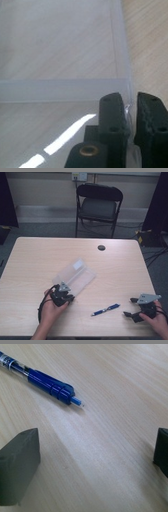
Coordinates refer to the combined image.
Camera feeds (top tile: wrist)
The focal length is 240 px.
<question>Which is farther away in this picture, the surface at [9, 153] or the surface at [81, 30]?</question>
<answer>surface at [81, 30]</answer>
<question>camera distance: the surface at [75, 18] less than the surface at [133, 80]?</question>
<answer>no</answer>
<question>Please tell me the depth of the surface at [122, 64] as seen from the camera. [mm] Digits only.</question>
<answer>129</answer>
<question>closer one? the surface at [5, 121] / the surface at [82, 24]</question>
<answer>surface at [5, 121]</answer>
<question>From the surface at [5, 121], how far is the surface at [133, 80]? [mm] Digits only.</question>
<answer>67</answer>
